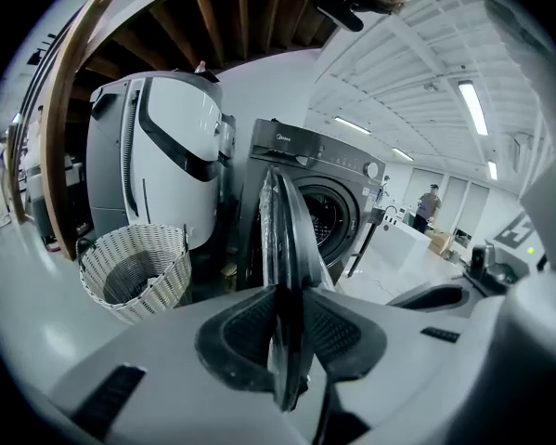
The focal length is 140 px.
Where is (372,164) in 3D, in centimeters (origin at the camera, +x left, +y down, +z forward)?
(-38.9, -23.9, 48.1)

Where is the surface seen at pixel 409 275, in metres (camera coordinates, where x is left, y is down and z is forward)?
(-2.080, 0.861, 1.622)

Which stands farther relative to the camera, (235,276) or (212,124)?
(235,276)

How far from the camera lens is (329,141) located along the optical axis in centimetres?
43.8

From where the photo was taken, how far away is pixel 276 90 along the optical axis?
4.455 ft

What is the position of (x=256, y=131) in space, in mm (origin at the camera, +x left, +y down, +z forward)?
(73, -298, 409)

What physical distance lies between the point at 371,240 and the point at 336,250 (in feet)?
7.02

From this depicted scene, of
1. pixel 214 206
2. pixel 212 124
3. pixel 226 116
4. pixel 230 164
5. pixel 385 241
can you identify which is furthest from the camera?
pixel 385 241

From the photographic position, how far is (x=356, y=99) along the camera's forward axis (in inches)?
85.45

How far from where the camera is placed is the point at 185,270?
0.42 meters

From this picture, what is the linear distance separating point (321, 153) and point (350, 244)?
0.47 meters

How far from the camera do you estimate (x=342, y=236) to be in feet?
2.10

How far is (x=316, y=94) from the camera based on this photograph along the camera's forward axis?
2478 millimetres

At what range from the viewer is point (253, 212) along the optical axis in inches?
20.40

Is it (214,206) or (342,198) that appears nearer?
(342,198)

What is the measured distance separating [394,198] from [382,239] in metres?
4.30

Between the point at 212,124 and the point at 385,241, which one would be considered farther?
the point at 385,241

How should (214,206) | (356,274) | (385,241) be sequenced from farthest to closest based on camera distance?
(385,241)
(356,274)
(214,206)

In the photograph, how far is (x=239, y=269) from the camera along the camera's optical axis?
624 millimetres

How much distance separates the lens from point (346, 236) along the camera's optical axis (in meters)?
0.64

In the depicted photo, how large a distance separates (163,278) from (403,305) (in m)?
0.47

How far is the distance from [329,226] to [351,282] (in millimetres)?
1119

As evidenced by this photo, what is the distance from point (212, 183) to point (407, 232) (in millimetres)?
2553
